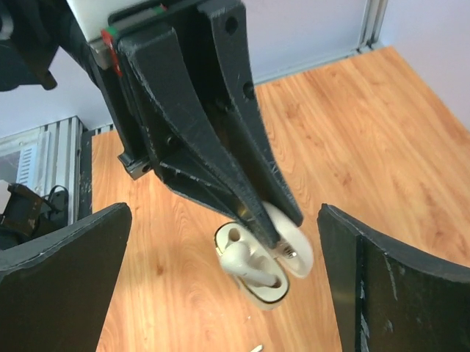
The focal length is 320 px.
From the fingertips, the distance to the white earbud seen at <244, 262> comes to 1.4 inches.
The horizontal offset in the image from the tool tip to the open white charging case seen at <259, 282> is 0.8 inches to the right.
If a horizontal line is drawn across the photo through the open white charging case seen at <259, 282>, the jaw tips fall above it.
